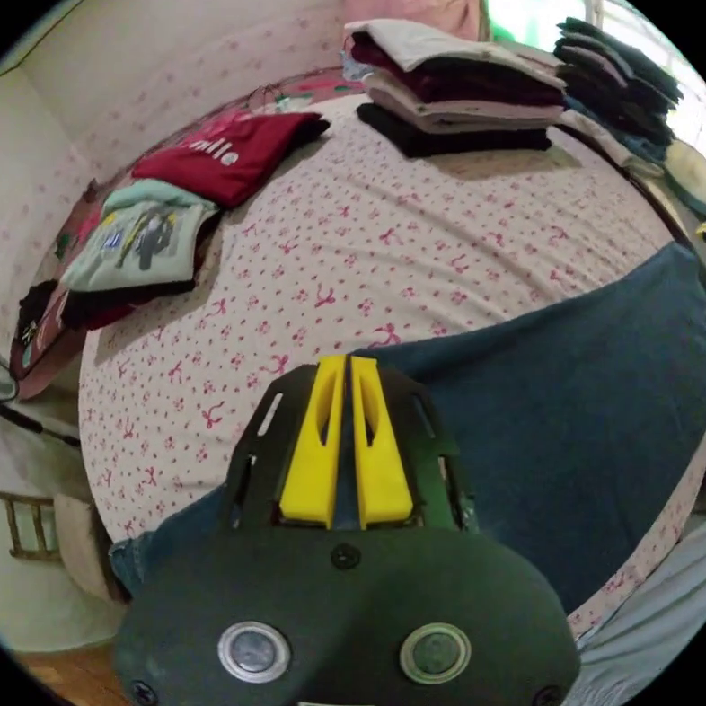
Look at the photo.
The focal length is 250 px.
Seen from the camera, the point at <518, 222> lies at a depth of 32 cm.
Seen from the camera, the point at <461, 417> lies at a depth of 20 cm.
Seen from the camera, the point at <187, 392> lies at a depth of 30 cm.
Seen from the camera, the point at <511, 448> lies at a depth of 19 cm.
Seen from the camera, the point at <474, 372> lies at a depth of 22 cm.
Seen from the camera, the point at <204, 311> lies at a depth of 35 cm.
